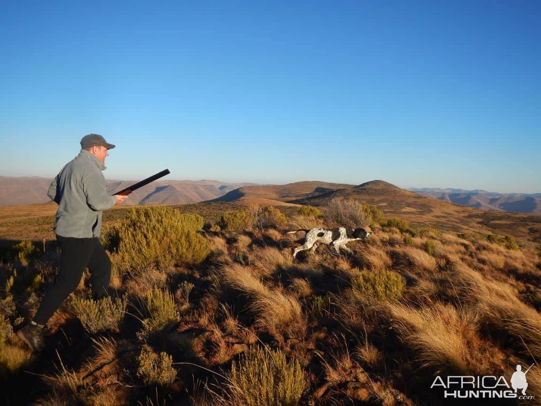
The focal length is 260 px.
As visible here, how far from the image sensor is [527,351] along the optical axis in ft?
7.53

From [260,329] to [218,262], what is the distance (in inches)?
101

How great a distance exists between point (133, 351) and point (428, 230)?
12.9 metres

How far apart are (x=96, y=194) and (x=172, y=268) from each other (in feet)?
8.39

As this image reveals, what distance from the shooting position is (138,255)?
4996 millimetres

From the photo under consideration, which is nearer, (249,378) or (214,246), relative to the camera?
(249,378)

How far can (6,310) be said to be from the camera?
3.29 m

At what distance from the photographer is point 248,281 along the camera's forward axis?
3688mm

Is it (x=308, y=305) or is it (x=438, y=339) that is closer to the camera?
(x=438, y=339)

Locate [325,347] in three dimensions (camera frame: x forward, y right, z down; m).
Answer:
(2.50, 0.53, 1.41)

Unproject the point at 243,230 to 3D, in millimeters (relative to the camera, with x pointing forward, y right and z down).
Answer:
(8844, -928, 945)

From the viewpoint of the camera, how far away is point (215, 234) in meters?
8.18

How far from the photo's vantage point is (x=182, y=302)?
354cm

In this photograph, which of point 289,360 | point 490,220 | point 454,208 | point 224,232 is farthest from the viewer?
point 454,208

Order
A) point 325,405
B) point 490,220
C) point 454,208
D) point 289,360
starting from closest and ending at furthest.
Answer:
point 325,405 → point 289,360 → point 490,220 → point 454,208

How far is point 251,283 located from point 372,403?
2063mm

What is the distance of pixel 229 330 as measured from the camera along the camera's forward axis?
9.18ft

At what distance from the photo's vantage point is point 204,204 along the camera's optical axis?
27.9 metres

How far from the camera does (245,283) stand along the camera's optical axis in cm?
363

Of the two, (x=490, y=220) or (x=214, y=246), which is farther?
(x=490, y=220)

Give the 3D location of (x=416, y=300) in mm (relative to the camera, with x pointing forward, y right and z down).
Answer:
(3402, 1929, 1289)

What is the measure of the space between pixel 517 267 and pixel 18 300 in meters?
8.93

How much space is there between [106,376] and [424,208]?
47.2 m
